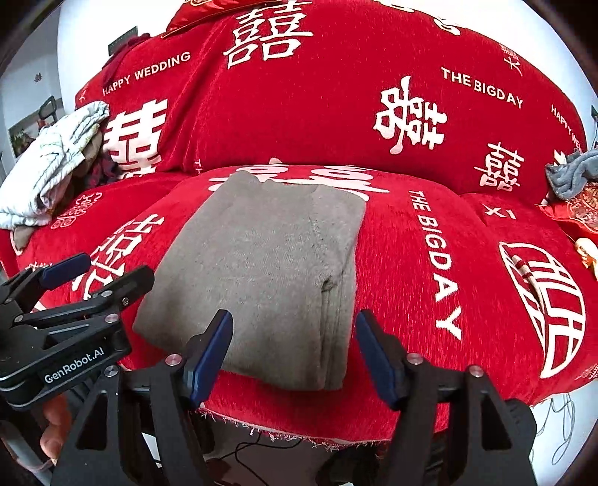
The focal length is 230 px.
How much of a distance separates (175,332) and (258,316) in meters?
0.075

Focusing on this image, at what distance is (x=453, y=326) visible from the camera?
190 millimetres

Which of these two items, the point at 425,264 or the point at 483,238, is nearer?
the point at 425,264

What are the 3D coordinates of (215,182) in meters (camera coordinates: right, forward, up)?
(-0.176, 0.483, 0.165)

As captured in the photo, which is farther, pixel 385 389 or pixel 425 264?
pixel 425 264

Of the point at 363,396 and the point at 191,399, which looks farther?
the point at 363,396

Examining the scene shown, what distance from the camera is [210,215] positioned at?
0.859ft

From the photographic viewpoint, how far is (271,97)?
465 mm

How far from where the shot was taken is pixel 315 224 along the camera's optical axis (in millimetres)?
233

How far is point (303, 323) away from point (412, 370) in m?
0.109

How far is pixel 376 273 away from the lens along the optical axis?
0.242m

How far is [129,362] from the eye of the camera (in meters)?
0.238

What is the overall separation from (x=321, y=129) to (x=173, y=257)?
1.474ft

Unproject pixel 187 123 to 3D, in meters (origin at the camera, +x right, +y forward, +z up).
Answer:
(-0.317, 0.553, 0.394)

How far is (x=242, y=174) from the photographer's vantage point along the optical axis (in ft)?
1.223

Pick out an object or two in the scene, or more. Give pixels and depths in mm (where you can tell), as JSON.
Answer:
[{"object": "grey-blue cloth", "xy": [572, 175]}, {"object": "grey knit garment", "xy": [261, 269], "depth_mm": 203}]

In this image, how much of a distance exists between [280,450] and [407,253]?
55.3 cm

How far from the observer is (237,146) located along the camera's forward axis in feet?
1.824
